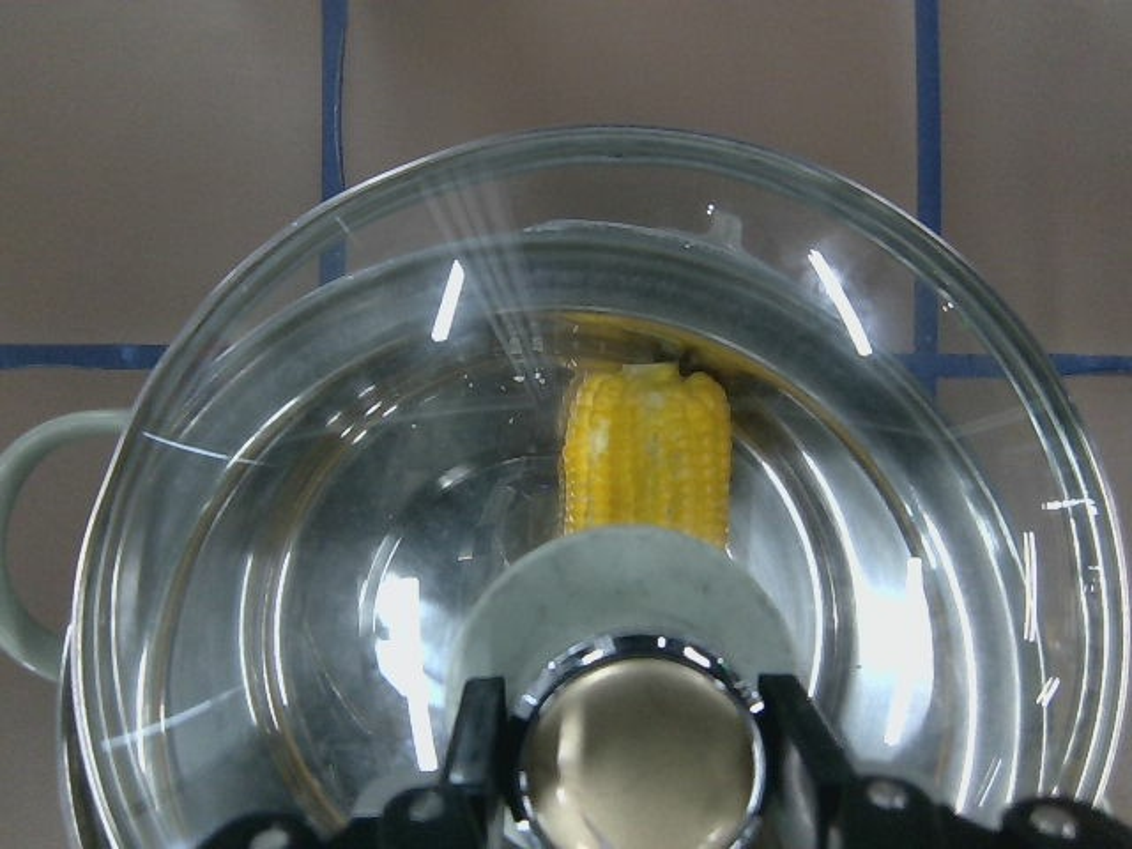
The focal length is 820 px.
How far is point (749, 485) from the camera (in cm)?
27.1
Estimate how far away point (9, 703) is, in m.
0.320
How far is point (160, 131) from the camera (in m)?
0.318
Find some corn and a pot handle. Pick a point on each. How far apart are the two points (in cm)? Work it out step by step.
Corn: at (644, 453), depth: about 23.0 cm
Pot handle: at (38, 533), depth: about 31.9 cm
Difference in the image plane: about 23.0 cm
Depth difference = 31.9 - 23.0 = 8.9 cm
Straight-line distance = sqrt(difference in the image plane^2 + depth difference^2) = sqrt(23.0^2 + 8.9^2) = 24.7 cm
